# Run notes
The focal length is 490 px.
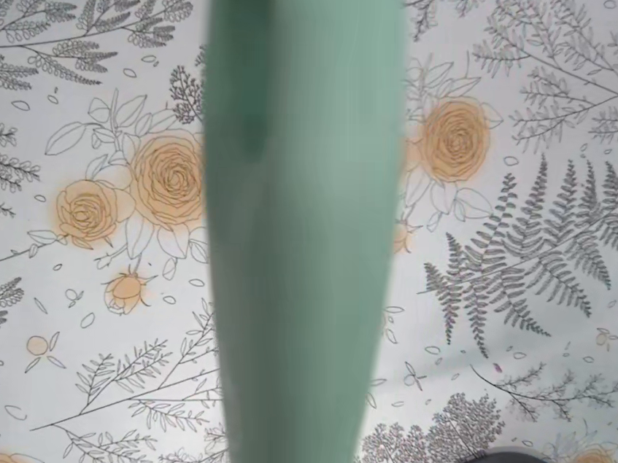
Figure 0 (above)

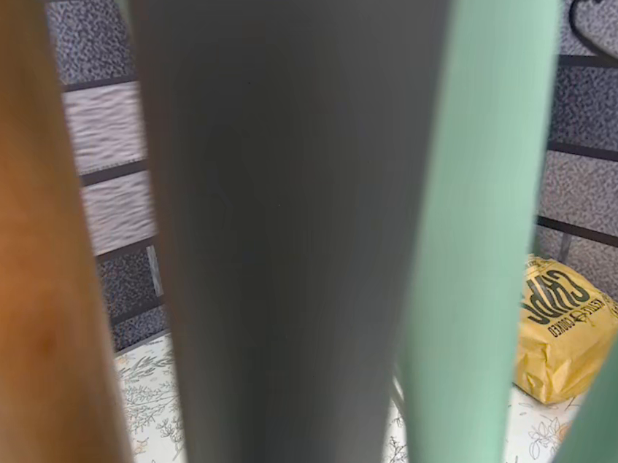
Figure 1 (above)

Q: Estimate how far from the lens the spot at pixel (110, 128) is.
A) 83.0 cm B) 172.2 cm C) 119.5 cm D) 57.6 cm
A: D)
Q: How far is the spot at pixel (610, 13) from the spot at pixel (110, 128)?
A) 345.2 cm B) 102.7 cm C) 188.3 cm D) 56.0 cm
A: D)
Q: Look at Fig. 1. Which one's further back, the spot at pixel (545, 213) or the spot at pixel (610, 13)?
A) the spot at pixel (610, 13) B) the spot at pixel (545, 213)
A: B)
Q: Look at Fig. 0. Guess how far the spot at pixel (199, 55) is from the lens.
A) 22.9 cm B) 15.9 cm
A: A)
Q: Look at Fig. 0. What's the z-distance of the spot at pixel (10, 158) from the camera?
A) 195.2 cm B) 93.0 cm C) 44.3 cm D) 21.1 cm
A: D)
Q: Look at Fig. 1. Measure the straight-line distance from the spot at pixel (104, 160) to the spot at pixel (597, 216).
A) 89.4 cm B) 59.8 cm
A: B)
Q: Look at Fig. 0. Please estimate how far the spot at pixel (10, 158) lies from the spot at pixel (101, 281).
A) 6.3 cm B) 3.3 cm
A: A)
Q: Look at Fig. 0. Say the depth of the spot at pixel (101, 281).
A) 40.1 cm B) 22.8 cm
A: B)
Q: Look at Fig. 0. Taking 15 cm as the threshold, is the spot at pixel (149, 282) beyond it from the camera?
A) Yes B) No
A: A)
